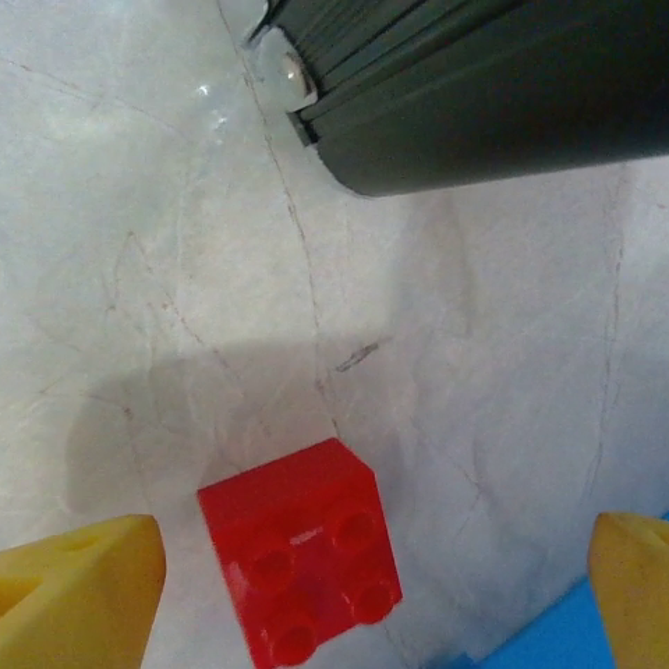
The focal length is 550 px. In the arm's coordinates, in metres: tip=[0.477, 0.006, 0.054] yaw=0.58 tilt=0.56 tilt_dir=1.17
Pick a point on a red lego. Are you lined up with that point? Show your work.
Red lego: at (296, 523)
Going straight down, the gripper lands at: (349, 519)
Gap right in the picture: about -0.009 m
Gap up in the picture: about 0.001 m
Picture right, in the arm's axes = (cos(yaw), sin(yaw)) = (cos(0.58), sin(0.58)) = (0.836, 0.548)
Picture up, in the arm's axes = (-sin(yaw), cos(yaw)) = (-0.548, 0.836)
Move = gap right * picture right + gap up * picture up = -0.009 * (0.836, 0.548) + 0.001 * (-0.548, 0.836) = (-0.008, -0.004) m
Goal = tip + move = (0.477, 0.006) + (-0.008, -0.004) = (0.469, 0.002) m
Distance to move = sqrt((-0.008)^2 + (-0.004)^2) = 0.009 m
Lined up (within 0.02 m)? 0.009 < 0.02, so yes
